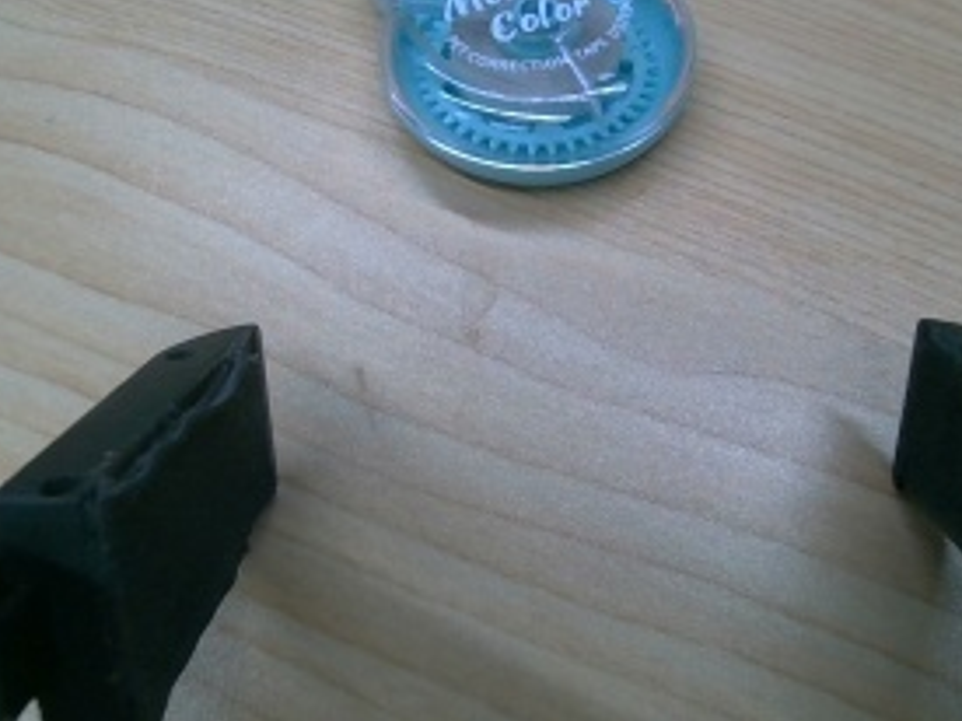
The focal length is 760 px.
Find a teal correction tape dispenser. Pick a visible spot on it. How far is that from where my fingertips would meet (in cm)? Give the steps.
Where the fingertips would meet: pixel (576, 348), depth ≈ 11.2 cm
Teal correction tape dispenser: pixel (540, 26), depth ≈ 12.2 cm
Forward = object depth − fingertip depth = 12.2 − 11.2 = 1.0 cm
Right of the fingertips ≈ -0.5 cm
Down from the fingertips ≈ -5.1 cm
Total distance = √(forward² + right² + down²) = √(1.0² + (-0.5)² + (-5.1)²) = 5.2 cm
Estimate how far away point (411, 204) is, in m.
0.122
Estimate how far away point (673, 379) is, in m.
0.108
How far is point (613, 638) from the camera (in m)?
0.091
